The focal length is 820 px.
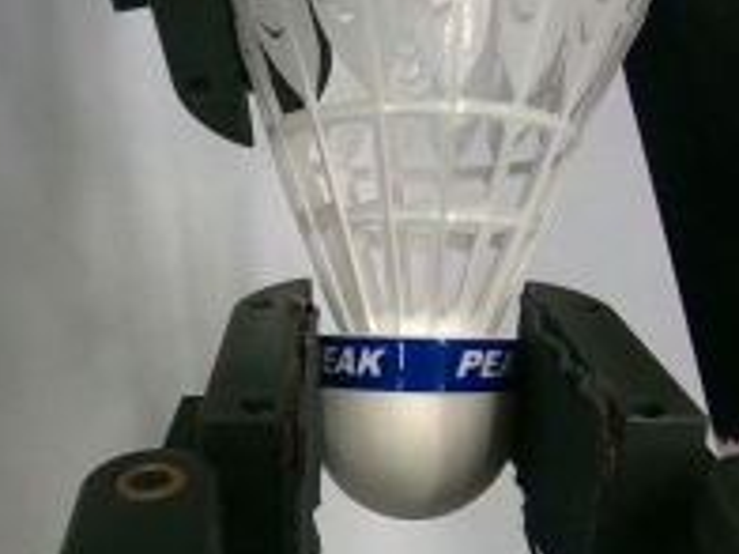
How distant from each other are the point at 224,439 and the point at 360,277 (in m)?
0.02

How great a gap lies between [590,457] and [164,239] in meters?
0.16

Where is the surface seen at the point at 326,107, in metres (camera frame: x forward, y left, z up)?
(0.083, 0.004, 0.017)

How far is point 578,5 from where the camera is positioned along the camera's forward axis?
0.08 m

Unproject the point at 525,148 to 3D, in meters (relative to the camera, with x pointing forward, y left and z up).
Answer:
(0.086, -0.016, 0.013)

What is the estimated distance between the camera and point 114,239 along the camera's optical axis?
8.46 inches

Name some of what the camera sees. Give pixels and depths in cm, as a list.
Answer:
- shuttlecock [416, 156]: 8.4 cm

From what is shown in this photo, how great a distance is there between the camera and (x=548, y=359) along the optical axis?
0.300 feet

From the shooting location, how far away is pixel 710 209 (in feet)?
0.77

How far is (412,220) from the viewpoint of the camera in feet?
0.28

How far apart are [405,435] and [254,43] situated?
4.4cm

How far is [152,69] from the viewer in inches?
9.06

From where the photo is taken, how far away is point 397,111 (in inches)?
3.25

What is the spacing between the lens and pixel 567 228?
23.1 centimetres

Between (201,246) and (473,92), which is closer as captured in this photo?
(473,92)

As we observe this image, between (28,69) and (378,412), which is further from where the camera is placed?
(28,69)

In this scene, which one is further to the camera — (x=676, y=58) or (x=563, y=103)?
(x=676, y=58)

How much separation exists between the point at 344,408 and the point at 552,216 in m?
0.15
